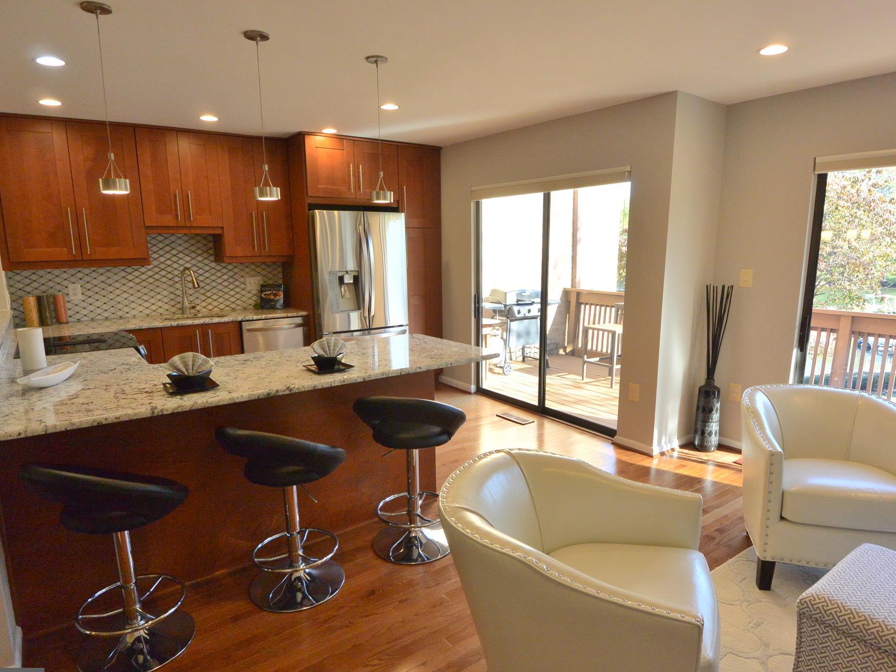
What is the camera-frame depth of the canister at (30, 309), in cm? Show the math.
Opposite edges: (28, 295), (33, 327)
Actual size across the line of sight ≈ 24.0 cm
Size in pixels = √((33 − 28)² + (327 − 295)²) = 32 px
Focal length ≈ 530 px
Distance = focal length × actual size / size in pixels = 530 × 24.0 / 32 = 397.5 cm
